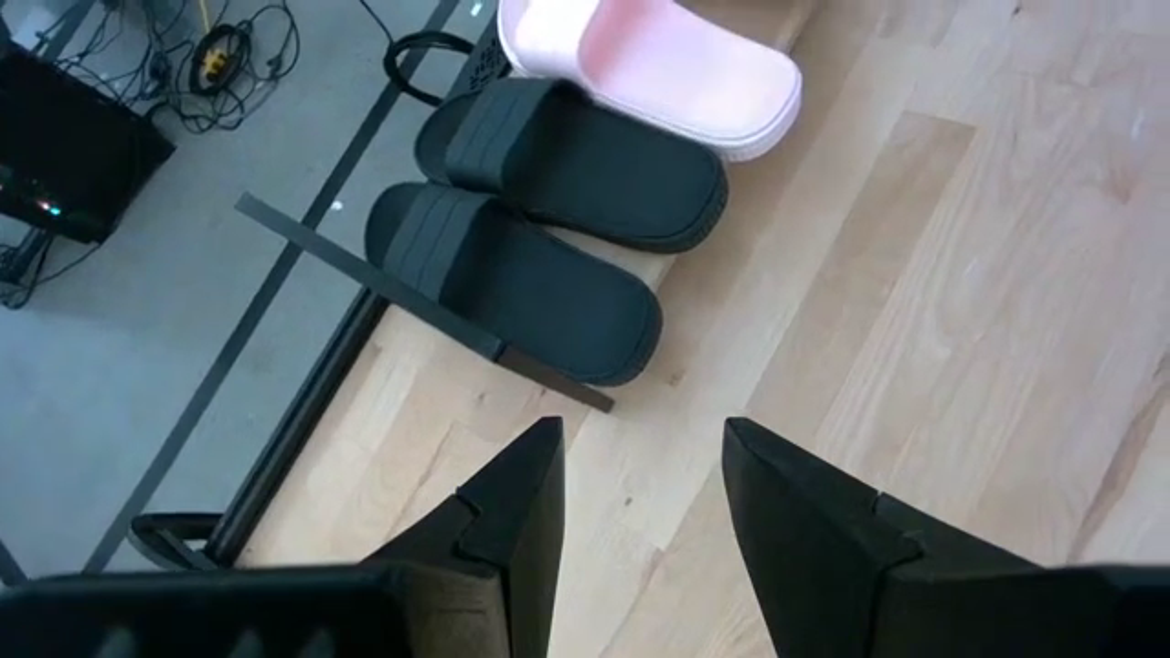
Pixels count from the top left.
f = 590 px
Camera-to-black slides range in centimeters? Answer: 40.4 centimetres
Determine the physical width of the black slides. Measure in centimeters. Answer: 8.6 centimetres
